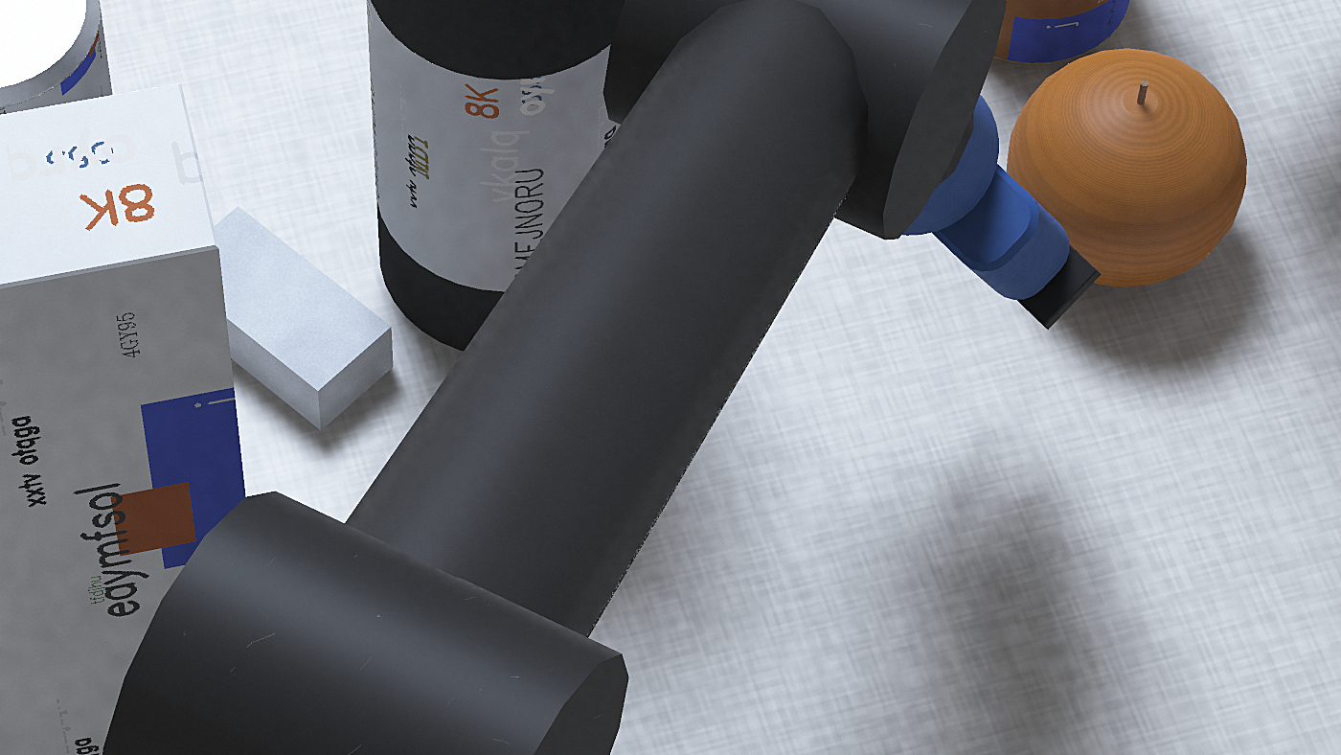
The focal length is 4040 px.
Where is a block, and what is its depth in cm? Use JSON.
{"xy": [297, 323], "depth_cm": 133.8}
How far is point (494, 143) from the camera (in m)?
1.260
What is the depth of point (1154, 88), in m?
1.341
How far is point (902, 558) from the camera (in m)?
1.326
